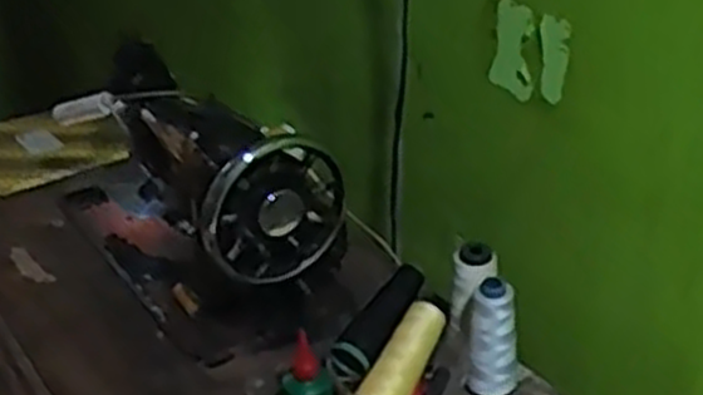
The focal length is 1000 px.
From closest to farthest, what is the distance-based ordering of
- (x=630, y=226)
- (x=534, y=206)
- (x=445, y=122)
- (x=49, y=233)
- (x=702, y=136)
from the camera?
(x=702, y=136)
(x=630, y=226)
(x=534, y=206)
(x=445, y=122)
(x=49, y=233)

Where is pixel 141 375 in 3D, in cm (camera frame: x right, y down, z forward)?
(-19.9, 16.9, 95.3)

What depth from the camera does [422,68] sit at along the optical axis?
0.989 m

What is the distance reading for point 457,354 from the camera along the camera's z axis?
0.910 m

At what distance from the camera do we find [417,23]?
3.192 feet

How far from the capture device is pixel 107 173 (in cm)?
129.5

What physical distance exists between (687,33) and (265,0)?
0.858 m

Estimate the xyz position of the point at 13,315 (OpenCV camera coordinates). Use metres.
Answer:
(-0.353, 0.123, 1.053)

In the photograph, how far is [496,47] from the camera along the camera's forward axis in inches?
35.63

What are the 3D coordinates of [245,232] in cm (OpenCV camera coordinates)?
(-9.2, 3.1, 87.2)

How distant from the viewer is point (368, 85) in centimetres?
114.5

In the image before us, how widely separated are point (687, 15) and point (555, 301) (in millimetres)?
288

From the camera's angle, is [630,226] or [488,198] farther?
[488,198]

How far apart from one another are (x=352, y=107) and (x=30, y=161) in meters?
0.466

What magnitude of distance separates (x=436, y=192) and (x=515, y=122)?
145 mm

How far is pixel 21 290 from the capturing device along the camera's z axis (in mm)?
1070

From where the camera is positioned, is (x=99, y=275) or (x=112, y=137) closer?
(x=99, y=275)

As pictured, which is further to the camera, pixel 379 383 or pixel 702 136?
pixel 379 383

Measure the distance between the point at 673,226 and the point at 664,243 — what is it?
0.020 meters

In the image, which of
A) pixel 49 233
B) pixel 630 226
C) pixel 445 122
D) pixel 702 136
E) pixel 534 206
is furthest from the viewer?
pixel 49 233

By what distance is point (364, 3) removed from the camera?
1.096 metres

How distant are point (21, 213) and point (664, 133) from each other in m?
0.796

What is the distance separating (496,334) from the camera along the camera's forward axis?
2.854ft
